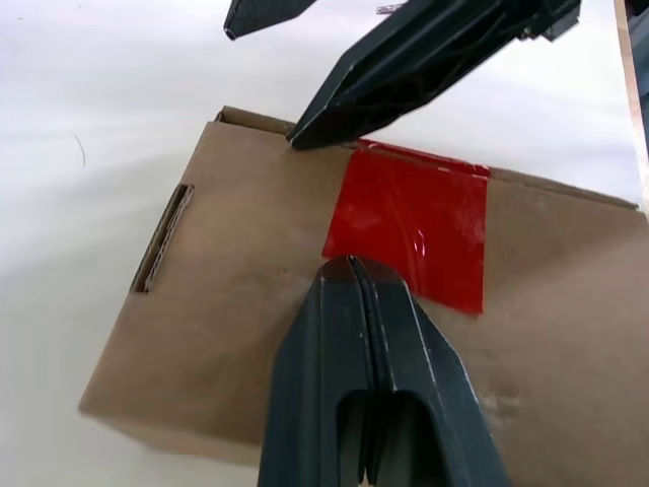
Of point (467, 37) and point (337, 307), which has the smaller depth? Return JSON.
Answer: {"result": "point (337, 307)"}
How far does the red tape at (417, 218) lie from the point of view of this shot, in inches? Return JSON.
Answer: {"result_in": 4.4}
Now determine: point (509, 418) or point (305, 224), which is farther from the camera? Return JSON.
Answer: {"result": "point (305, 224)"}
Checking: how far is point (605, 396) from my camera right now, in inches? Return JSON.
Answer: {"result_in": 3.6}
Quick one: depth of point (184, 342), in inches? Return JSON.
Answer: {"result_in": 3.4}
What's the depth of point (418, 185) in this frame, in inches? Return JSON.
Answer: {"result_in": 4.6}
